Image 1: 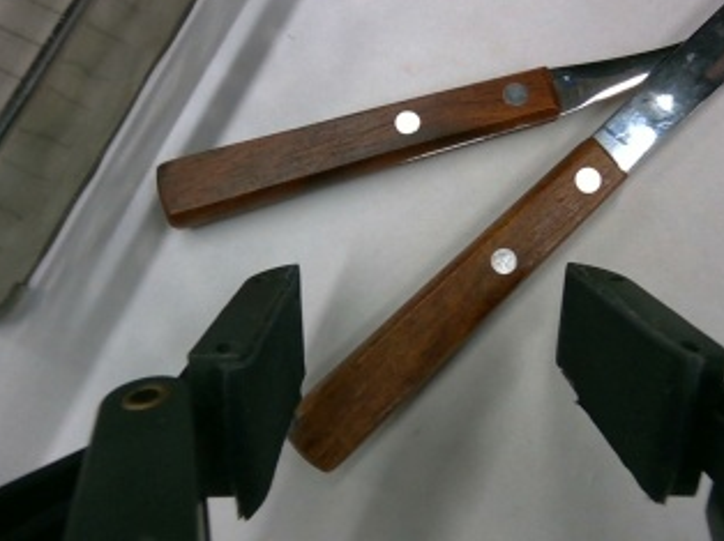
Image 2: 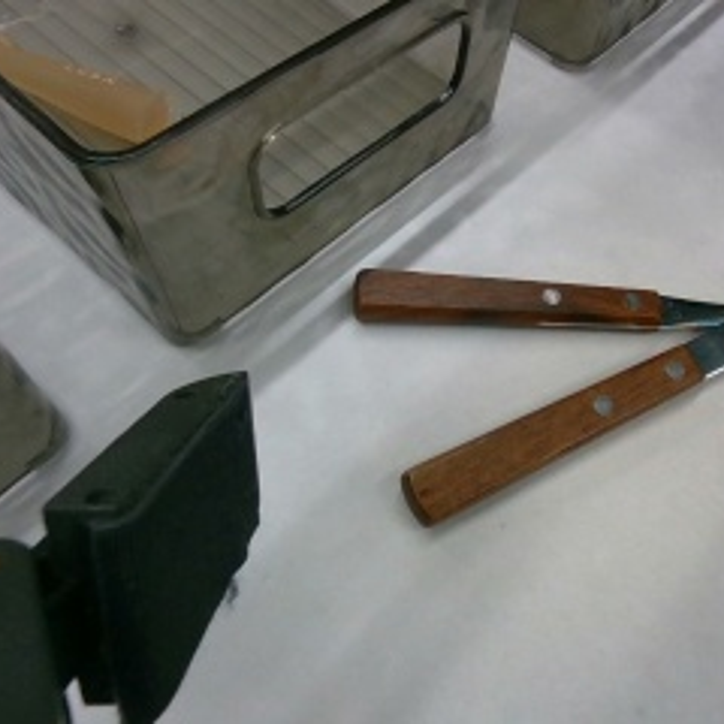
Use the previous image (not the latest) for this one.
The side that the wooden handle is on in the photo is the left.
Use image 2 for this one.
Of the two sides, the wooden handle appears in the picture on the right.
